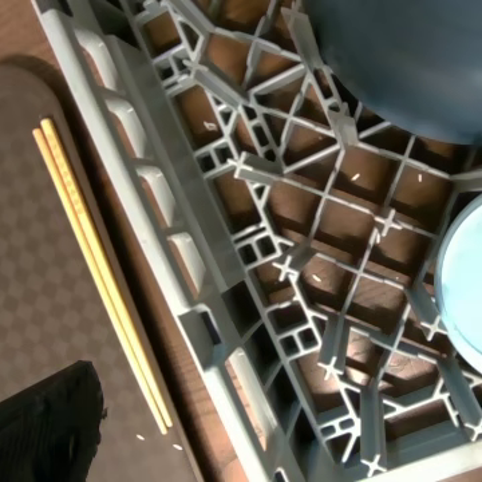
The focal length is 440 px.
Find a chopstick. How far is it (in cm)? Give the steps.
Location: (47, 139)
Opposite edges: (40, 122), (167, 430)
Size in the image = √((167 - 40)² + (430 - 122)²) = 333 px
Actual size ≈ 24.3 cm
Distance from the camera = focal length · actual size / size in the image = 440 · 24.3 / 333 = 32.1 cm
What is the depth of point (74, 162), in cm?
30.9
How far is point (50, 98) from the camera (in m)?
0.310
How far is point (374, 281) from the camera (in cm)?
29.5
